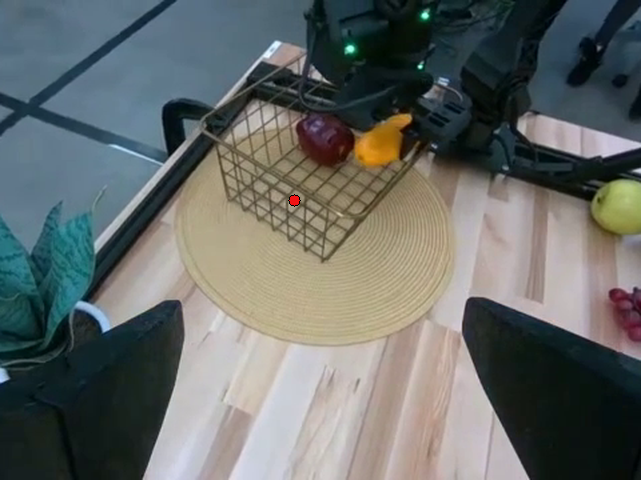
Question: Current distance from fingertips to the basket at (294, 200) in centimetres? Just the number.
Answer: 44.2

